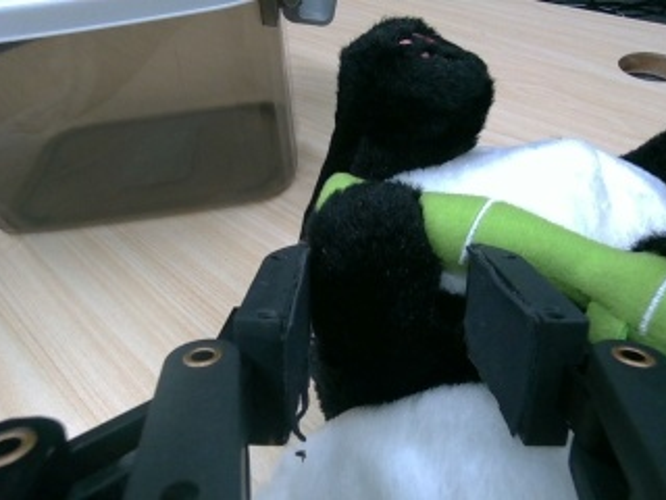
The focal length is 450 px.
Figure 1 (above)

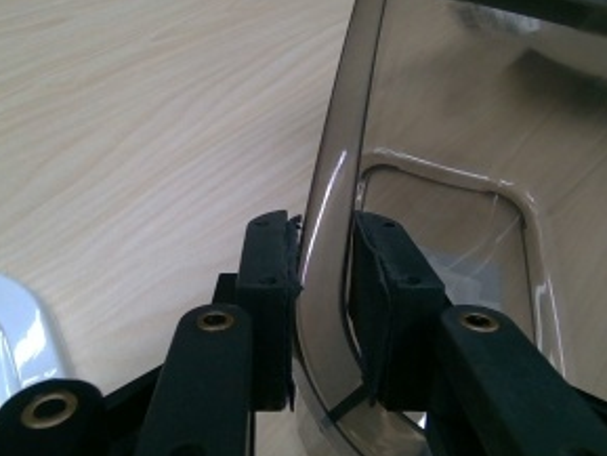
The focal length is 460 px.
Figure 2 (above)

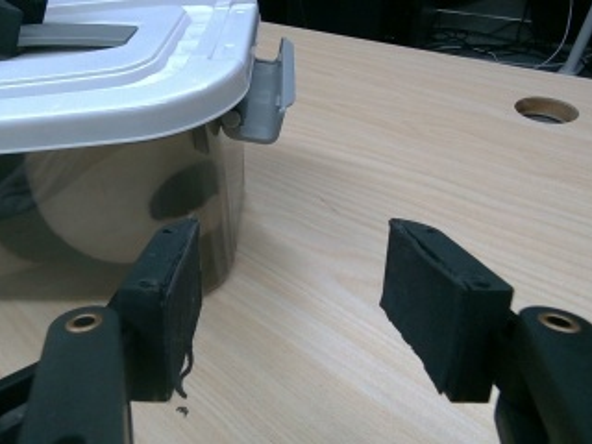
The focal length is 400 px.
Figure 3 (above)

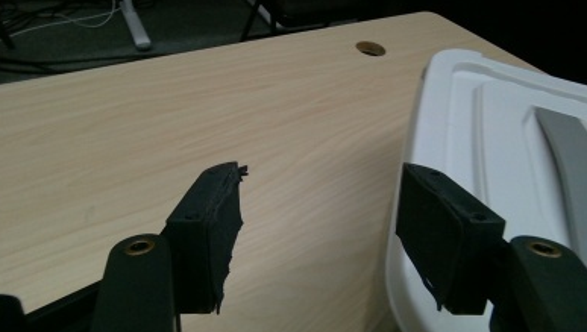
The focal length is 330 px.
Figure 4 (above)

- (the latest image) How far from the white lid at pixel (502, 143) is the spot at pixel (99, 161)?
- That's roughly 33.3 centimetres.
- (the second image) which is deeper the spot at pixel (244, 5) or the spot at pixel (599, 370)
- The spot at pixel (244, 5), it's more distant.
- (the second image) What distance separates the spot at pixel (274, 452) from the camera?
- The spot at pixel (274, 452) sits about 19.0 centimetres away.
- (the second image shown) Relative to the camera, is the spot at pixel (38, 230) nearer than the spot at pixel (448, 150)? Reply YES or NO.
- YES
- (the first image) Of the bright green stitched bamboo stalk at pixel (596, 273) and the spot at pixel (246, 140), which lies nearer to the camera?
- Should be the bright green stitched bamboo stalk at pixel (596, 273).
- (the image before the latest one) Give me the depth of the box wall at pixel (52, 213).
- That's 18.6 centimetres.
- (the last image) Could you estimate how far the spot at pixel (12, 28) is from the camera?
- Looks like 159.0 centimetres.
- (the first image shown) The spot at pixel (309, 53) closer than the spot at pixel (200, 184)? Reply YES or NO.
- NO
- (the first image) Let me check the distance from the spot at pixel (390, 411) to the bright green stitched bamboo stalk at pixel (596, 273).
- roughly 4.7 centimetres
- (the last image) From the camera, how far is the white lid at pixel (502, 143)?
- It's 21.3 centimetres away.
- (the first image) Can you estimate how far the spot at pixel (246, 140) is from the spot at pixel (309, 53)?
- I get 21.4 centimetres.
